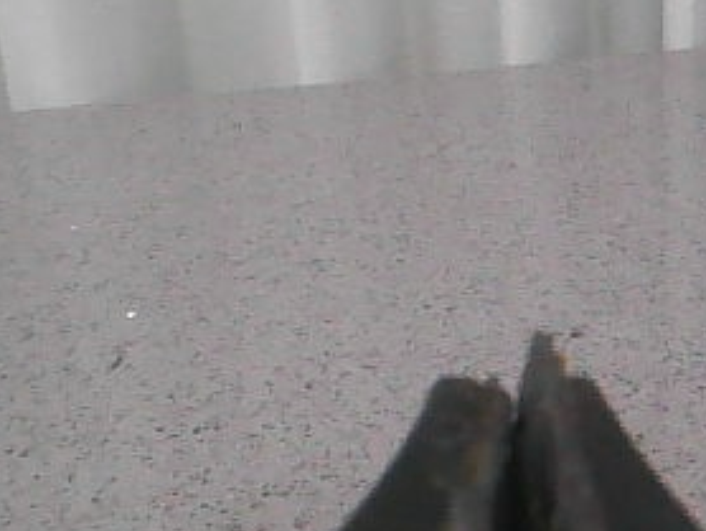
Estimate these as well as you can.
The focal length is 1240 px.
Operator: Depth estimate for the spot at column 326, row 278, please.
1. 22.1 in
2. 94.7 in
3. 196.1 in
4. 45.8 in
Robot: 1. 22.1 in
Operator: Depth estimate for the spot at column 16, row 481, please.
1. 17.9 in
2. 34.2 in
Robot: 1. 17.9 in
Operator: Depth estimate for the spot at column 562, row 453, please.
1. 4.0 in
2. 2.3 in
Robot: 1. 4.0 in
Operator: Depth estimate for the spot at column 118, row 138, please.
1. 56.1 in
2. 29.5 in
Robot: 2. 29.5 in
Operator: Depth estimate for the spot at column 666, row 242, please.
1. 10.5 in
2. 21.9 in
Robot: 2. 21.9 in
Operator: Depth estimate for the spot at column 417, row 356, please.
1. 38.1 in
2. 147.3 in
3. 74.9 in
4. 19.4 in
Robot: 4. 19.4 in
